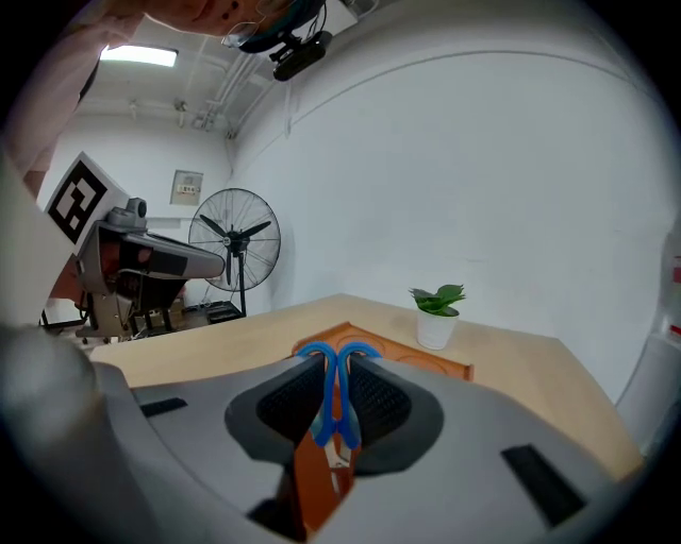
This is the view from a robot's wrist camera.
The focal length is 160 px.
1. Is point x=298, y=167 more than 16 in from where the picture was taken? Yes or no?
Yes
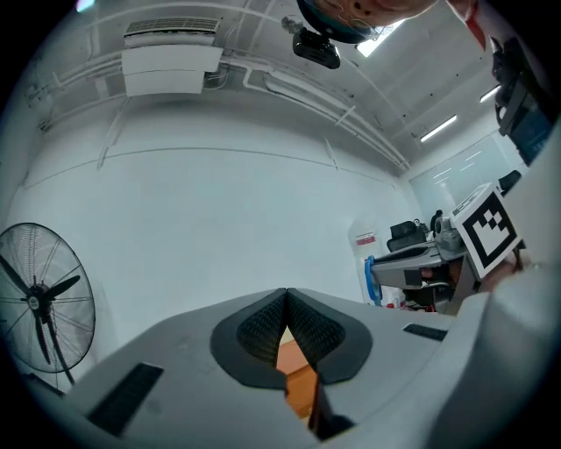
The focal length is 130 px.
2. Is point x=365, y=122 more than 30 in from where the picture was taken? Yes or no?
Yes
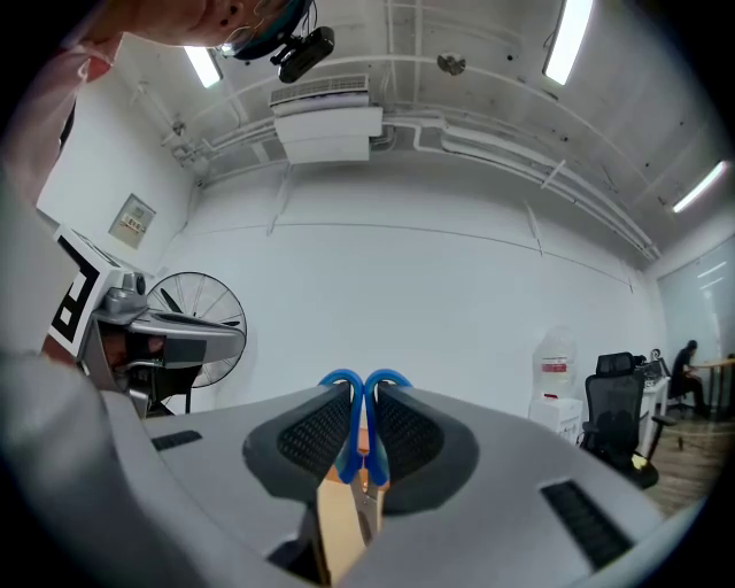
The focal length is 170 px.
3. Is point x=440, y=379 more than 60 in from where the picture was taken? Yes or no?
No
